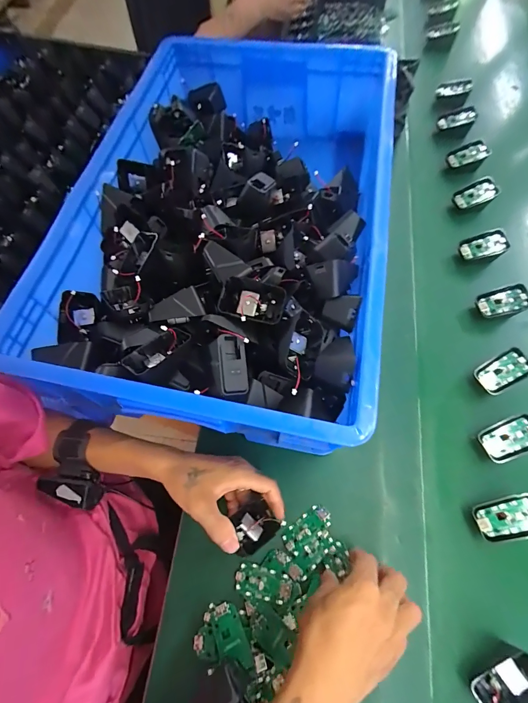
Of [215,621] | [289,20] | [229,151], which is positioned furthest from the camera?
[289,20]

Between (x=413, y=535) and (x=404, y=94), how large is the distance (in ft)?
2.771

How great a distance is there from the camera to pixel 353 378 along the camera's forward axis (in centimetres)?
32.7

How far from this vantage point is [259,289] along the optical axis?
366 millimetres

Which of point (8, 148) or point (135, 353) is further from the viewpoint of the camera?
point (8, 148)

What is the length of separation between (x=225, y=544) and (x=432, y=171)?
779 mm

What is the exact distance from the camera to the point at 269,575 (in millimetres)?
352

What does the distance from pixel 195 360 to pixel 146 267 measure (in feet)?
0.458

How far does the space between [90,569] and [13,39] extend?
3.563ft

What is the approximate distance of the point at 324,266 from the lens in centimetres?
36.1

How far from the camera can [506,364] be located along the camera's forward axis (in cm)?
44.9

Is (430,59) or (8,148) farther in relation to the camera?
(430,59)

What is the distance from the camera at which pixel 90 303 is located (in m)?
0.412

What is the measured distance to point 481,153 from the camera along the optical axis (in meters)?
0.631

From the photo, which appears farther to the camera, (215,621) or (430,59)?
(430,59)

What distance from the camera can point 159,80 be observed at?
59.0cm

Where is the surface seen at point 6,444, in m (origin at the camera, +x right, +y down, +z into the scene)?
(-0.261, 0.096, 0.323)

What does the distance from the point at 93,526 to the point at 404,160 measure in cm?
83.6

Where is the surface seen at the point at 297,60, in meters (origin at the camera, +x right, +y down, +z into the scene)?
(0.059, -0.499, 0.597)

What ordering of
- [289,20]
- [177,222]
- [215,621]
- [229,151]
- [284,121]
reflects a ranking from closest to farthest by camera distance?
[215,621] < [177,222] < [229,151] < [284,121] < [289,20]

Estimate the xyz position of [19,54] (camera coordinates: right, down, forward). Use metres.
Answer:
(-0.542, -0.652, 0.770)

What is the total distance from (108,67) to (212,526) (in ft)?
2.921

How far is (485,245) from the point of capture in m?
0.548
